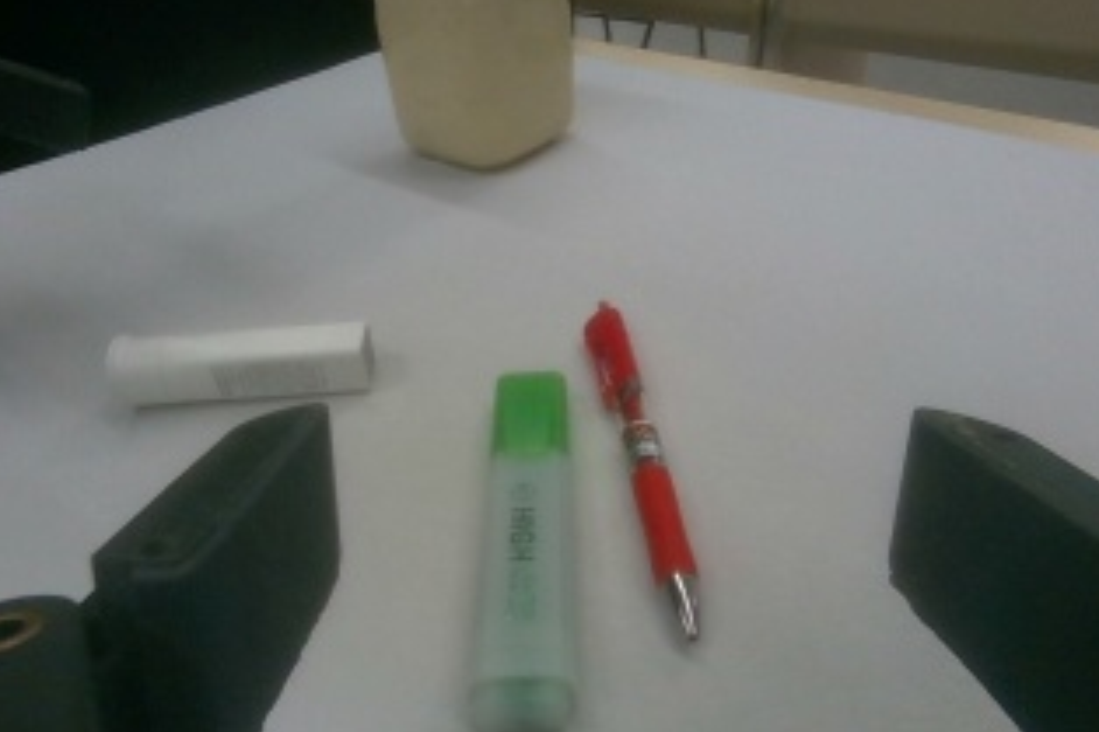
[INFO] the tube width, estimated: 2.5 centimetres
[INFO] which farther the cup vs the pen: the cup
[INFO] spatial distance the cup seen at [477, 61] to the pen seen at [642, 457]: 24.7 centimetres
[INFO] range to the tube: 26.4 centimetres
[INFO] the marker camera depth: 19.6 centimetres
